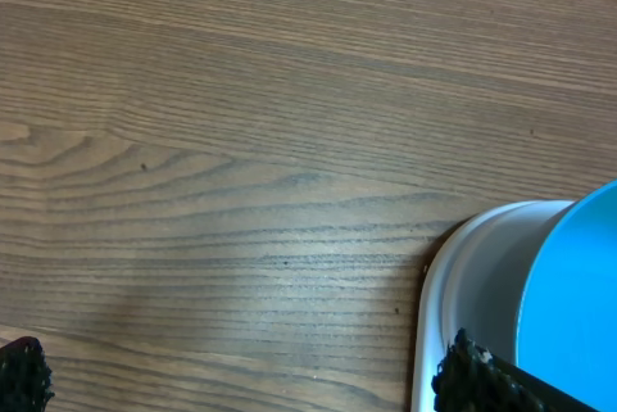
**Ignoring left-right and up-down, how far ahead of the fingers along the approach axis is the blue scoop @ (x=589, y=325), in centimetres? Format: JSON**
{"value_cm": 9.5}

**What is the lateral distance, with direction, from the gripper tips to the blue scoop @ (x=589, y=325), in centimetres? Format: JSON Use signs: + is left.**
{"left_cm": -17.4}

